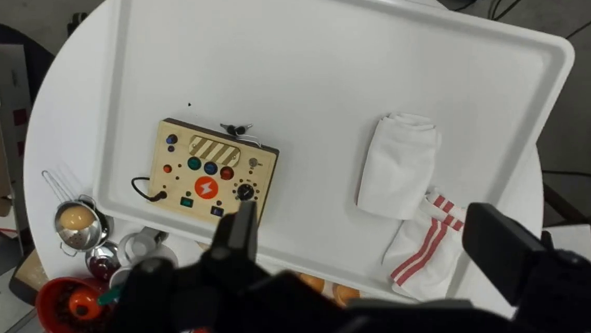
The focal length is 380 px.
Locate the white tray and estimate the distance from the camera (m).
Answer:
[292, 63], 0.585 m

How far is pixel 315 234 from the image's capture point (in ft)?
2.127

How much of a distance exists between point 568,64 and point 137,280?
654mm

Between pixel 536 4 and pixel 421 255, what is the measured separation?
111.9cm

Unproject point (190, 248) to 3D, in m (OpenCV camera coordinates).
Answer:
(-0.192, 0.149, 0.688)

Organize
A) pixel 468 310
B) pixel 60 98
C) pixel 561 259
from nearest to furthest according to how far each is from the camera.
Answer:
1. pixel 468 310
2. pixel 561 259
3. pixel 60 98

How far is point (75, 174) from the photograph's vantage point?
69.9 centimetres

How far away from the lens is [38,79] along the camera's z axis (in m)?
0.951

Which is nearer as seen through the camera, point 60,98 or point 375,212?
point 375,212

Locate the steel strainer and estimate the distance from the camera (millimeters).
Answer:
(78, 240), 676 millimeters

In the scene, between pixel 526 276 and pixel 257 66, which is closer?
pixel 526 276

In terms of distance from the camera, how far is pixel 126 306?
0.090 m

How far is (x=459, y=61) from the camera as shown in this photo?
56.5 cm

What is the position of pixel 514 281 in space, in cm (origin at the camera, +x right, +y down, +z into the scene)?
(7.4, 3.9, 13.0)

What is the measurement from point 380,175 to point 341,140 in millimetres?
81

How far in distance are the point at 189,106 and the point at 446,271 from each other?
1.632 ft

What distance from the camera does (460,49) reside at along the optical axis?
0.561 meters

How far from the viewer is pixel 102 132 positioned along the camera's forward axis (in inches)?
25.18

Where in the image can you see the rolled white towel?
(399, 167)

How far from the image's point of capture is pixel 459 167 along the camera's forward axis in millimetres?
601
